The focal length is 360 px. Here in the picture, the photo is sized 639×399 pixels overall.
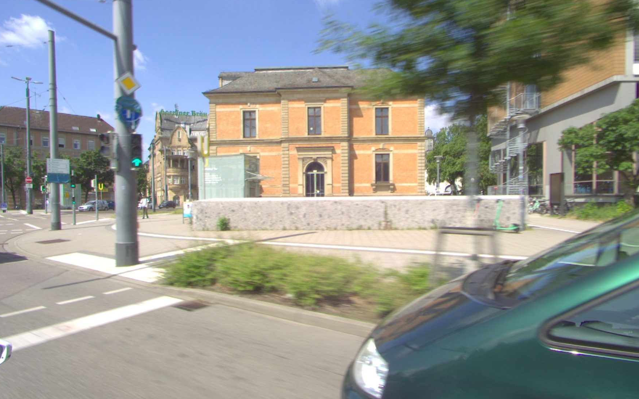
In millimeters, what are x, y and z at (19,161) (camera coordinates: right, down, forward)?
(-59162, -7125, 71656)

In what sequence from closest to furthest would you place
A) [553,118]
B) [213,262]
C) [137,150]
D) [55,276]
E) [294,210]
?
[213,262] < [55,276] < [137,150] < [294,210] < [553,118]

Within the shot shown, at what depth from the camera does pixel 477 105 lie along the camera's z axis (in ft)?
14.1

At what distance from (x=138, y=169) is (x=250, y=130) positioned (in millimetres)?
31134

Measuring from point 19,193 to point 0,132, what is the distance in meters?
11.5

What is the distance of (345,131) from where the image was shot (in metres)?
32.1

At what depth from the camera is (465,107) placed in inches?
185

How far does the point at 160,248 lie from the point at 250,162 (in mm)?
14336

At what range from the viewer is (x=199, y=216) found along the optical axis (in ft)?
54.4

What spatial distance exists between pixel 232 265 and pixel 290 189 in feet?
87.2

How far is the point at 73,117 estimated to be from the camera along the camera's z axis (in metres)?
80.3

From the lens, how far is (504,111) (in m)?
4.96

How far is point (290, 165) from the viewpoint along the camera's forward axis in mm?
32514

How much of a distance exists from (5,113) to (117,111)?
86777 millimetres

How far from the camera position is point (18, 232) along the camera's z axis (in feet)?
59.0

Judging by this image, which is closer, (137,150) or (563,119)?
(137,150)

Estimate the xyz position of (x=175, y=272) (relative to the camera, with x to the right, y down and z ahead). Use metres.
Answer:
(-2.63, 1.29, 6.55)

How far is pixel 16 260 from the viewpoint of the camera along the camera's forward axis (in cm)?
992

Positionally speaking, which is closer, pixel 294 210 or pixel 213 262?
pixel 213 262

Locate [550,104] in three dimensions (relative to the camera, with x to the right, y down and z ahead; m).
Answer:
(2.93, -1.16, 4.48)

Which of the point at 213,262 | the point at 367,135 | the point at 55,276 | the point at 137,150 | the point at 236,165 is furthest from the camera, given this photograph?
the point at 367,135

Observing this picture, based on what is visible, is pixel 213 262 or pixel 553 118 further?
pixel 553 118

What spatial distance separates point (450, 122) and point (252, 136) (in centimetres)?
3058
